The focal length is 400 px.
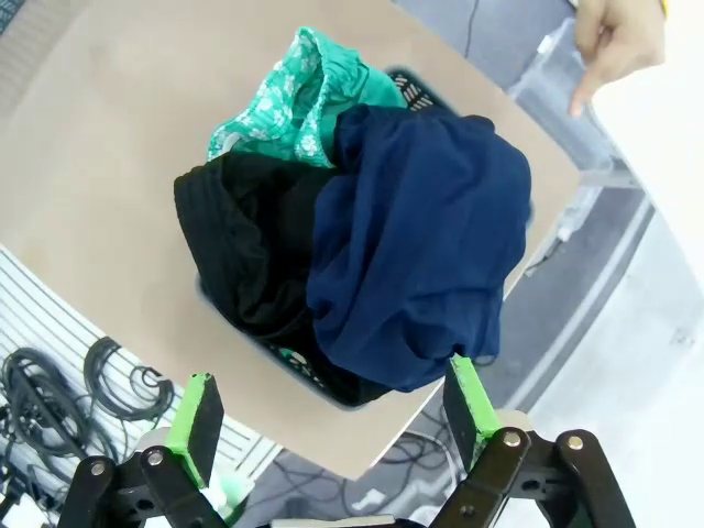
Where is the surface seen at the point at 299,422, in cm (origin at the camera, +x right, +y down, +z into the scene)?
(-7.3, 21.2, 54.0)

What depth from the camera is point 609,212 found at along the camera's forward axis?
152.5 centimetres

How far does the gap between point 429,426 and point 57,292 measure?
57.81 inches

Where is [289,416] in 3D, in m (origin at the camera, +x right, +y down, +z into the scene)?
(-0.086, 0.201, 0.536)

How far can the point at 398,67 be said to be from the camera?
13.73 inches

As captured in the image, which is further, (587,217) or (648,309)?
(587,217)

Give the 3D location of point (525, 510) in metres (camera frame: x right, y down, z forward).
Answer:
(0.643, 0.874, 1.199)

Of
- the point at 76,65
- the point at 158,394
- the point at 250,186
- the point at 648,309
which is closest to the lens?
the point at 250,186

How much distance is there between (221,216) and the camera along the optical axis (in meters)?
0.31

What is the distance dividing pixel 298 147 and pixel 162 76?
267 millimetres

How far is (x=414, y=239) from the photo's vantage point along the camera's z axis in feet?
0.84

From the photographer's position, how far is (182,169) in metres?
0.46

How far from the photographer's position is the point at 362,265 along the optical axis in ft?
0.86

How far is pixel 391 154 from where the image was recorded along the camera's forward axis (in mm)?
251

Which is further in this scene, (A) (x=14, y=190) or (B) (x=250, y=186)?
(A) (x=14, y=190)

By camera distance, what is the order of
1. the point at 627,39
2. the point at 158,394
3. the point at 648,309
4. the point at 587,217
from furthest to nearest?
the point at 587,217, the point at 648,309, the point at 158,394, the point at 627,39

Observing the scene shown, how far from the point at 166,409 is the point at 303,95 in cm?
58.6

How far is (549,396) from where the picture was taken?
4.921 feet

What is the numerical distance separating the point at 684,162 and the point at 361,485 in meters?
1.65

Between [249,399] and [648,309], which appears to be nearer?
[249,399]

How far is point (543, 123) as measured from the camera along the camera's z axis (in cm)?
136.7

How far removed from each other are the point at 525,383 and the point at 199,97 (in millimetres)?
1651

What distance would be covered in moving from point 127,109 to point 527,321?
1.57m
